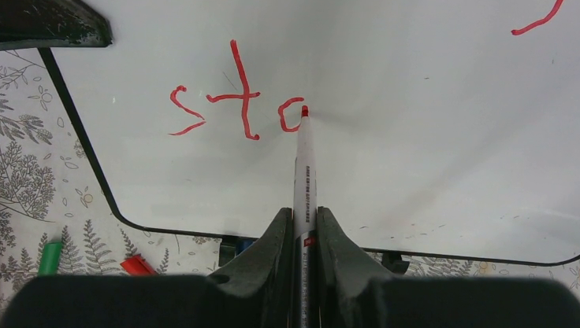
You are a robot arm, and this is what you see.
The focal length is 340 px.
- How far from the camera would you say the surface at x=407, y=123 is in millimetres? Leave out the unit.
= 190
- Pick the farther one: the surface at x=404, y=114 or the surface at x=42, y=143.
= surface at x=42, y=143
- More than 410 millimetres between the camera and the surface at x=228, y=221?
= No.
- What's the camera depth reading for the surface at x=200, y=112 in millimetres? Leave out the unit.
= 192
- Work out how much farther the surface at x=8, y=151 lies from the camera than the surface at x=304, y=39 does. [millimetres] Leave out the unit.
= 147
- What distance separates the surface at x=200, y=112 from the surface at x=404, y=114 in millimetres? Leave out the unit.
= 113
